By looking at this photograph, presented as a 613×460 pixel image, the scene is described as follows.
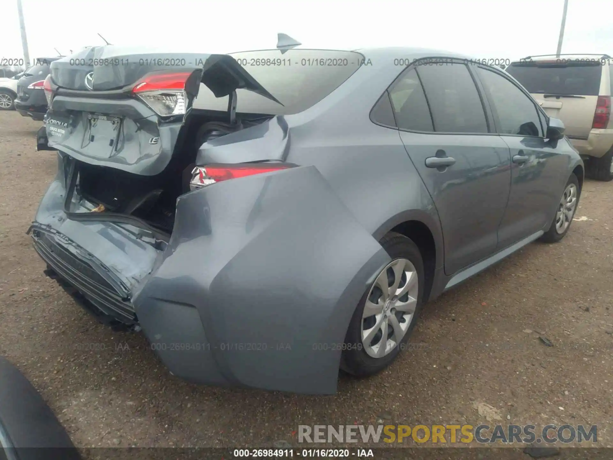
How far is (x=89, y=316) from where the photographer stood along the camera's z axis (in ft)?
9.06

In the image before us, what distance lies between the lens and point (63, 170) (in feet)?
8.69

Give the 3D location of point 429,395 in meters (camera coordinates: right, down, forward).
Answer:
(0.60, 0.81, 2.25)

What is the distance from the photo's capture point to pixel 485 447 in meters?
1.98

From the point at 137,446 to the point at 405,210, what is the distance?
1527 mm

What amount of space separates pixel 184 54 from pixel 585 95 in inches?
252

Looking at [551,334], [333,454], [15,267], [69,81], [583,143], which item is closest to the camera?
[333,454]

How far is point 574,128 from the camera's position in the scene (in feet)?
21.8

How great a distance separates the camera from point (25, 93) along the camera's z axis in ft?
29.3

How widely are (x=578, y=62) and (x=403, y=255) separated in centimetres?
610

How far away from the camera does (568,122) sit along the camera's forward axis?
6691 millimetres

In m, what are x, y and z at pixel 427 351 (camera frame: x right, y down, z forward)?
(0.68, 0.69, 2.61)

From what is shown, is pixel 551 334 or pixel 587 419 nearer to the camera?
pixel 587 419

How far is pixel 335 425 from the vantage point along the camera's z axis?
206 centimetres

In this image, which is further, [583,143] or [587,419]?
[583,143]

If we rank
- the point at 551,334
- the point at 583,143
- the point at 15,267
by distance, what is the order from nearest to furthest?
the point at 551,334, the point at 15,267, the point at 583,143

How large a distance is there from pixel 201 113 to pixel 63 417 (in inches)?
58.7

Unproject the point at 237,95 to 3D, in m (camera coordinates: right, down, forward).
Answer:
(-0.34, -0.66, 2.26)

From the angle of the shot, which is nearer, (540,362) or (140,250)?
(140,250)

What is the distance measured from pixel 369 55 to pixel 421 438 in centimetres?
179

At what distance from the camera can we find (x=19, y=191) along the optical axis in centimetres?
541

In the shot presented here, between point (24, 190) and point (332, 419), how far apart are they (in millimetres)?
4977

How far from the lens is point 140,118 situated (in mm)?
1957
